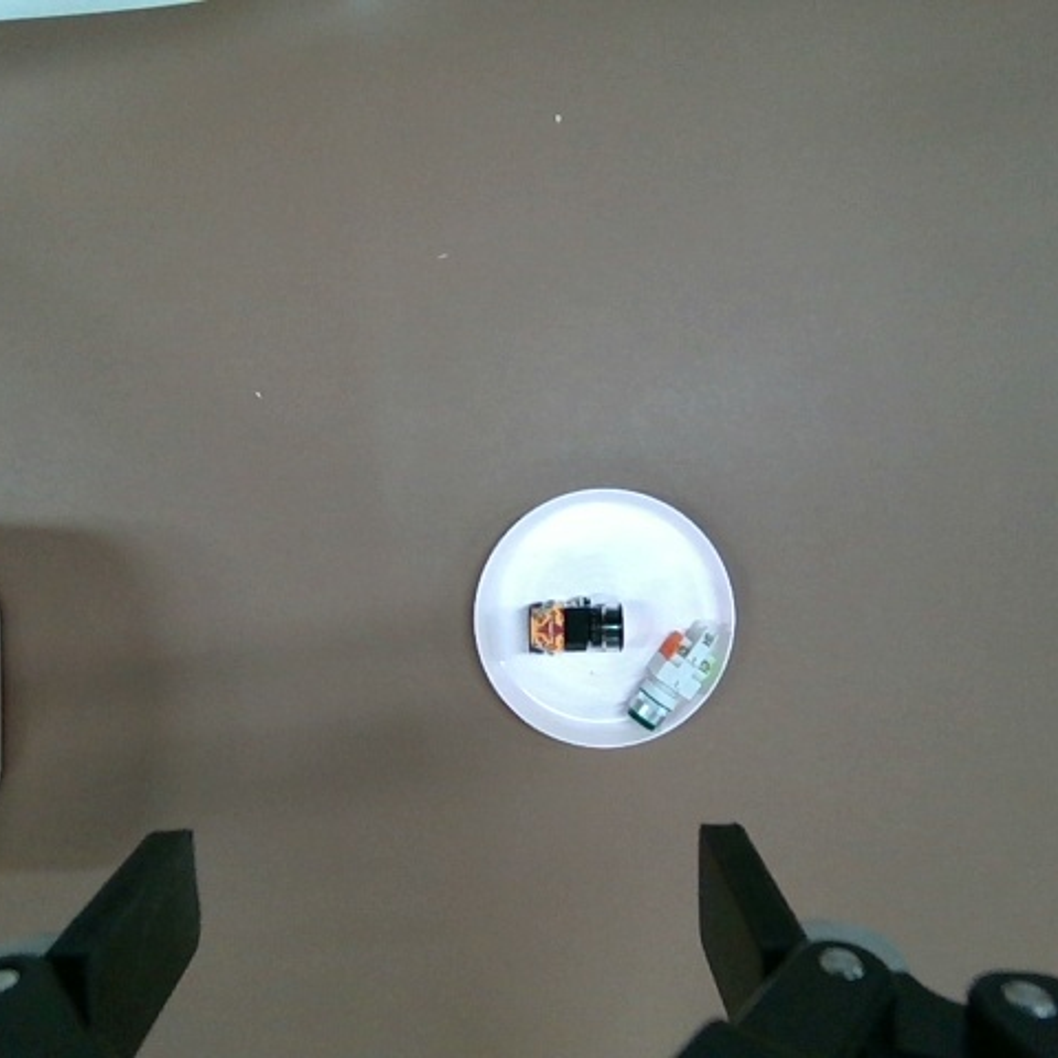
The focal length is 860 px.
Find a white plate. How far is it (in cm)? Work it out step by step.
Location: (618, 545)
Edges: (474, 618), (735, 618)
Size in pixels = 735 - 474 = 261 px
Real size ~ 18.6 cm
Depth = focal length * real size / size in pixels = 860 * 18.6 / 261 = 61.3 cm
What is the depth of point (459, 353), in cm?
61.9
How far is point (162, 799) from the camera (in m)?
0.633
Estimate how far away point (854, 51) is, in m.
0.606
